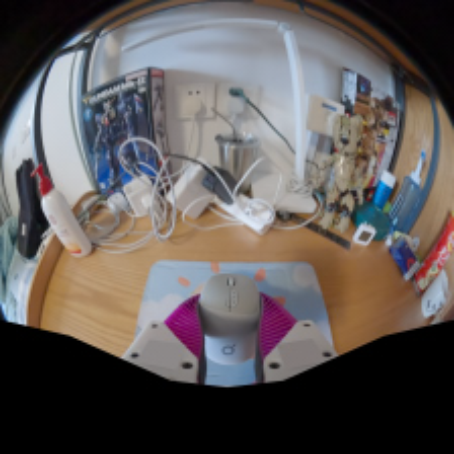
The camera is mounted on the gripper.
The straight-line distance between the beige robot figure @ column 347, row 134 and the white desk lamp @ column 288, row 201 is 196 millimeters.
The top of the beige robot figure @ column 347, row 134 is 223 millimeters above the table.
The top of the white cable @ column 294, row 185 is 49 millimeters above the table.
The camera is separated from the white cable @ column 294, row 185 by 379 millimeters.
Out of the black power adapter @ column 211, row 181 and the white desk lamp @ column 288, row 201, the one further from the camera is the white desk lamp.
